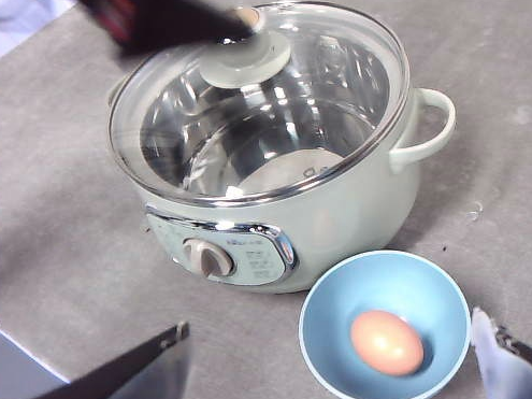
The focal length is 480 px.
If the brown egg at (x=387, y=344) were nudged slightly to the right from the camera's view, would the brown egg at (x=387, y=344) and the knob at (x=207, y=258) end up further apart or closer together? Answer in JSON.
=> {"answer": "further apart"}
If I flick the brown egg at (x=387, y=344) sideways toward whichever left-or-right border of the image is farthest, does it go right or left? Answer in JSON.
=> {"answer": "left"}
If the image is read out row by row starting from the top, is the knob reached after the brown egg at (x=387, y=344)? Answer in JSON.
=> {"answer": "no"}
